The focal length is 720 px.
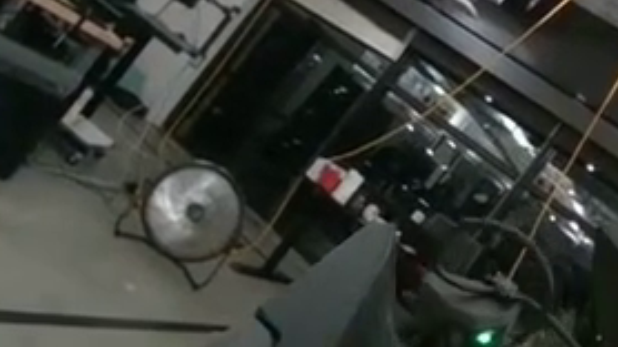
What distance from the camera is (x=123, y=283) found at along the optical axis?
3.540m

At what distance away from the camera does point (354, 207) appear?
4.706m

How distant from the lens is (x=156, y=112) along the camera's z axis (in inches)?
237.02

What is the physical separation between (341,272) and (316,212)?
487.9 centimetres

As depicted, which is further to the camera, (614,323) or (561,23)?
(561,23)

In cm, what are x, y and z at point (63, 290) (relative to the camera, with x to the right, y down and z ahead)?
(-96.2, 46.3, 311.0)

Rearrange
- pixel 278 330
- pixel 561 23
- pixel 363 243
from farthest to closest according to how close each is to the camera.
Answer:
pixel 561 23 > pixel 363 243 > pixel 278 330

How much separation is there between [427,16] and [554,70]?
3.580 ft

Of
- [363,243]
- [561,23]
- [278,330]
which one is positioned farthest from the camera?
[561,23]

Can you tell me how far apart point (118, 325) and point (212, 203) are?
2.599 feet

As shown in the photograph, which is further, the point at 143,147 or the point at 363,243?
the point at 143,147

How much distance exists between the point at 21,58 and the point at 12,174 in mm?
570

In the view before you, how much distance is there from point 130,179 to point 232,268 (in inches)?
35.16

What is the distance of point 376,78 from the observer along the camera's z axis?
5515 mm

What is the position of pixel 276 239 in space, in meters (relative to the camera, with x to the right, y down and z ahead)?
(-0.204, 0.455, 5.176)

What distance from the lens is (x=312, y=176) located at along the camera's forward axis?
4.744 meters

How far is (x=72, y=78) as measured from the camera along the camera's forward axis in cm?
383.4

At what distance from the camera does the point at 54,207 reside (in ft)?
12.466

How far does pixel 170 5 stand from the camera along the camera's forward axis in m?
4.876

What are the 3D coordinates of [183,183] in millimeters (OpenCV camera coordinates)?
(-603, 46, 3733)

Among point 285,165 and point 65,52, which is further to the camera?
point 285,165

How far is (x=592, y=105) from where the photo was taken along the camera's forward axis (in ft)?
16.266

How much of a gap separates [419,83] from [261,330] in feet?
17.855
